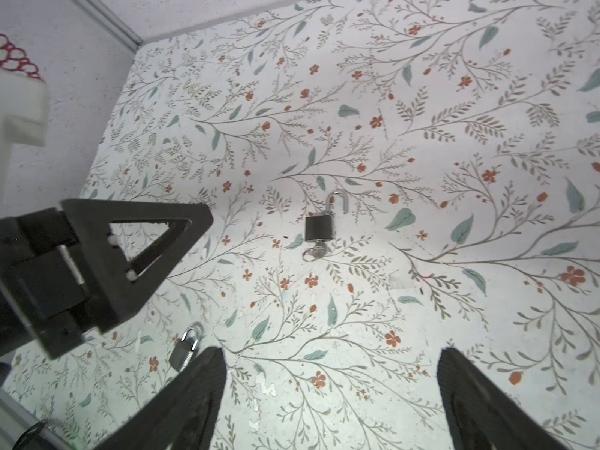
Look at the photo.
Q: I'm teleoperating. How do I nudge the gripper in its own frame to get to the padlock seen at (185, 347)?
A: 18.4 cm left, then 19.4 cm down, then 15.8 cm forward.
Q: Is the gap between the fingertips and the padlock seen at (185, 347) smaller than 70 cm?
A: Yes.
